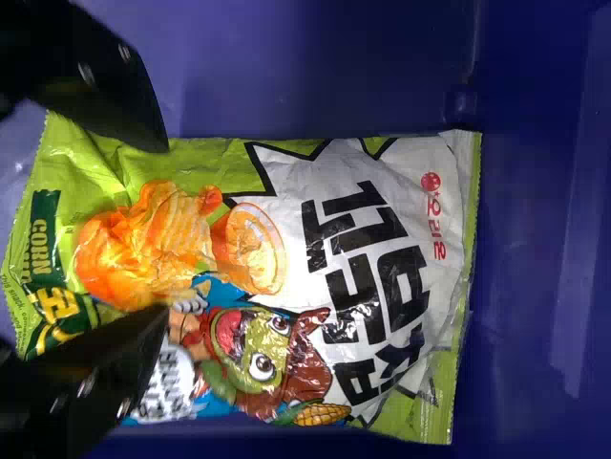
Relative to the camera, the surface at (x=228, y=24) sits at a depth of 21 centimetres.
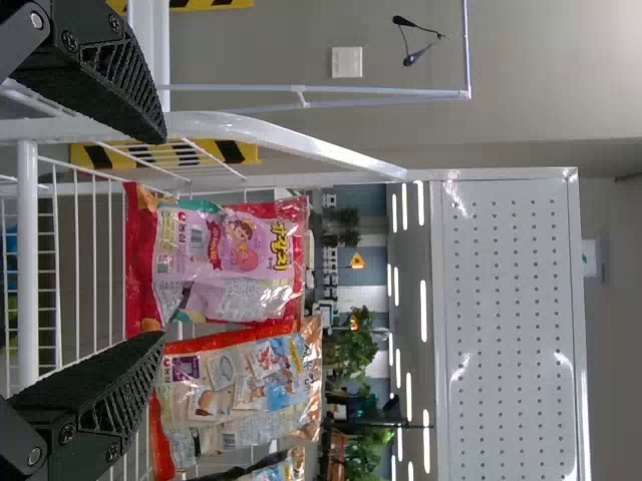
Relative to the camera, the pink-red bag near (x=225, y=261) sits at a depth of 43 centimetres.
